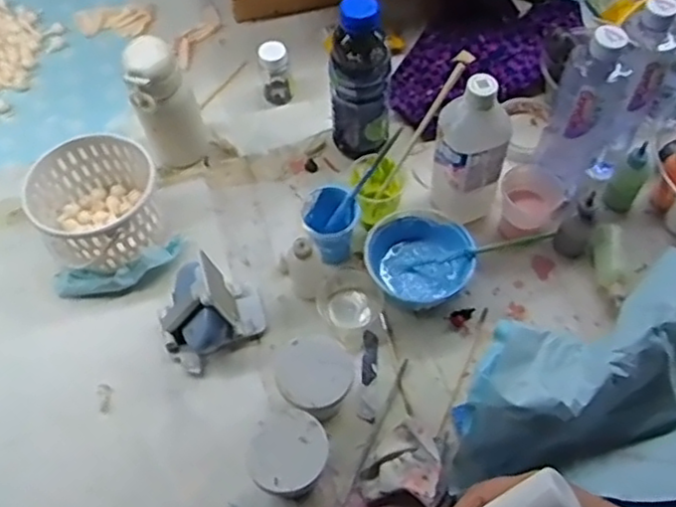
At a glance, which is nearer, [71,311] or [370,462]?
[370,462]

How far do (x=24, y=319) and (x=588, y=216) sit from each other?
0.627 m

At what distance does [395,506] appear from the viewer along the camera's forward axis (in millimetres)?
643

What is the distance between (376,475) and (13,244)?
0.492 metres

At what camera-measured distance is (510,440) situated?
0.628 meters

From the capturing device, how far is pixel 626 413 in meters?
0.643

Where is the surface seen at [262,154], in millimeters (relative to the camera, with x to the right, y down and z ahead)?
(-96, -126, 875)

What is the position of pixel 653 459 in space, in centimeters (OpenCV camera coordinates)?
(30.3, 19.8, 64.5)

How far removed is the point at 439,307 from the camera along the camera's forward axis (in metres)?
0.754

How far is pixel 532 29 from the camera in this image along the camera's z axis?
3.184ft

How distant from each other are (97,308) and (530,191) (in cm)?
50.8

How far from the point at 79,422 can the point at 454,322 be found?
0.406 meters

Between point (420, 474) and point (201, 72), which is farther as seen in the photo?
point (201, 72)

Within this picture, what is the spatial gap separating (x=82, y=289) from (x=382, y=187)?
1.179 feet

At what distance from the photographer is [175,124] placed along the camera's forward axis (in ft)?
2.598

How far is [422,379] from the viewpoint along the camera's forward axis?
0.715m

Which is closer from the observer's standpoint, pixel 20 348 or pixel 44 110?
pixel 20 348

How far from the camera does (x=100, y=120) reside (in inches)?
35.17

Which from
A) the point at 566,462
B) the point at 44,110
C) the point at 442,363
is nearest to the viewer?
the point at 566,462

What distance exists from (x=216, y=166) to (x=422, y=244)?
0.291 meters

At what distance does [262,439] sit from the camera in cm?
61.2

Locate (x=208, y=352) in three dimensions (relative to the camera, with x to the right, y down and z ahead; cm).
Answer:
(-13.4, 10.2, 70.8)

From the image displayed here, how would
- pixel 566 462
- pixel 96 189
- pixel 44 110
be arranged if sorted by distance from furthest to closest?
1. pixel 44 110
2. pixel 96 189
3. pixel 566 462
